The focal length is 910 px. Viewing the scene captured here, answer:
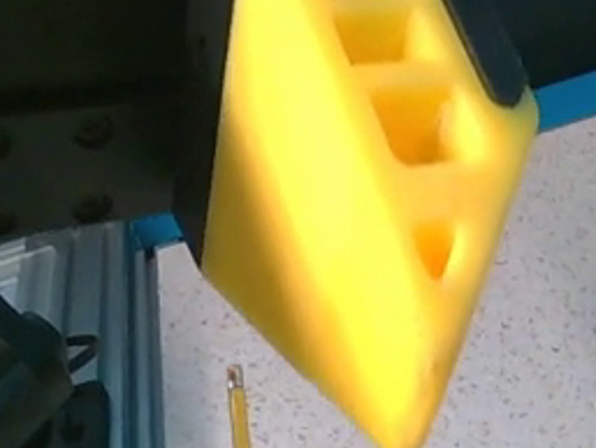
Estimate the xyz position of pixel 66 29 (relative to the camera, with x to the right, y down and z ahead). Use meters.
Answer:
(-0.034, -0.029, 0.134)

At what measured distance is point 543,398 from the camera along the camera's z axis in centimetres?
49.5

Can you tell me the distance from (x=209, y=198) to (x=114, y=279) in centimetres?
56.6

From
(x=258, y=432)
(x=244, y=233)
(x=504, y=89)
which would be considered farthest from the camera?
(x=258, y=432)

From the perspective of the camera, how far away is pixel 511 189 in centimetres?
10.0

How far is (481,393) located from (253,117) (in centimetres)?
41.8

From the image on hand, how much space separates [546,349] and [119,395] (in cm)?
26.5

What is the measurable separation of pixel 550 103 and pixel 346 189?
0.685m

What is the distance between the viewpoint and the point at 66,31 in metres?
0.135

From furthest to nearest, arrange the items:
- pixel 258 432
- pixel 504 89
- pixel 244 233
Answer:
pixel 258 432, pixel 244 233, pixel 504 89

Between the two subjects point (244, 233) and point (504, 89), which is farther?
point (244, 233)

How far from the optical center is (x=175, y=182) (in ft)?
0.510

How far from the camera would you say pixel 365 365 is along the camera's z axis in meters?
0.097

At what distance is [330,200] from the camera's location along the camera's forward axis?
0.102 m

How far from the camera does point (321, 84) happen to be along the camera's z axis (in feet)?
0.331

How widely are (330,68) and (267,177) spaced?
22 millimetres

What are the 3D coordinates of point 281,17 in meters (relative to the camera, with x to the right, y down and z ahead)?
(-0.002, -0.024, 0.109)

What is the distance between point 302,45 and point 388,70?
10mm

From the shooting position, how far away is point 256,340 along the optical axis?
59.3 cm

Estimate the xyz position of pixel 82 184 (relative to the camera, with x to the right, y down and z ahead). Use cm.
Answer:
(-3.6, -0.6, 14.9)

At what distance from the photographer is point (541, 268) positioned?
1.900ft
